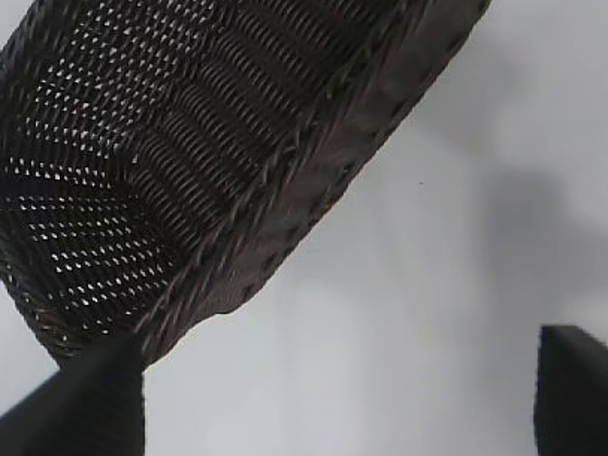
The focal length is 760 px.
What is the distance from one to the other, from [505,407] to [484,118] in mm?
124

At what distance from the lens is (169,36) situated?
0.411 m

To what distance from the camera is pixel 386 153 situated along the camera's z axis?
0.358 metres

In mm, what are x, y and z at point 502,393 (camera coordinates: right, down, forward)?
(82, 68, 312)

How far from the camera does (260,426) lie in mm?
370

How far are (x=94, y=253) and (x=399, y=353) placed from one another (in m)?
0.165

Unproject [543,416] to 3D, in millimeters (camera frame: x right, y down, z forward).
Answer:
(37, 29, 117)

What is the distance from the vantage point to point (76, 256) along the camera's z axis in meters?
0.386

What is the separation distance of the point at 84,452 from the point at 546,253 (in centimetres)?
25.0

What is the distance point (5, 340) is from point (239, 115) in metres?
0.230

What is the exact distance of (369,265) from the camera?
35.4 centimetres

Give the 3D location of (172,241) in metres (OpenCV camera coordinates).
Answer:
(-0.071, 0.007, 0.411)

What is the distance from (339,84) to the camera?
26.9 centimetres

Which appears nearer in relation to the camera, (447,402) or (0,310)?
(447,402)

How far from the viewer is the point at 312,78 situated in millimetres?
381

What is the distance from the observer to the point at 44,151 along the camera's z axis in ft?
1.347

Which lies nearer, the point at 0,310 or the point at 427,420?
the point at 427,420

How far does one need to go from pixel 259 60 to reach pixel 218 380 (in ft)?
0.553

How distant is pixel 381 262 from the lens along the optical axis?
1.151 ft

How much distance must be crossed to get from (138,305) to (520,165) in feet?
0.644
